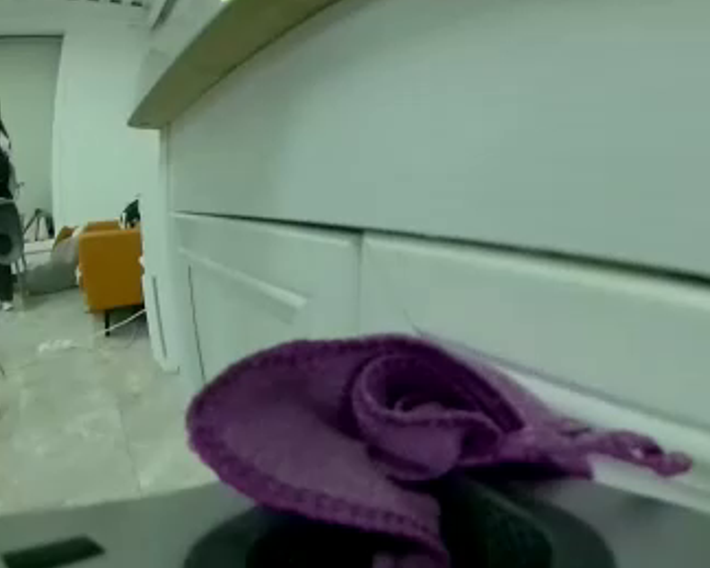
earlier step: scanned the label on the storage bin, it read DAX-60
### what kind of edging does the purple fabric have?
thick stitching along the edge

### What is the depth value of the spot at x=152, y=97?
about 0.226 metres

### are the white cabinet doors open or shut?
they're shut

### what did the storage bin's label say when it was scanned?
the label on the storage bin read DAX-60.

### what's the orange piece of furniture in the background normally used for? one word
sitting

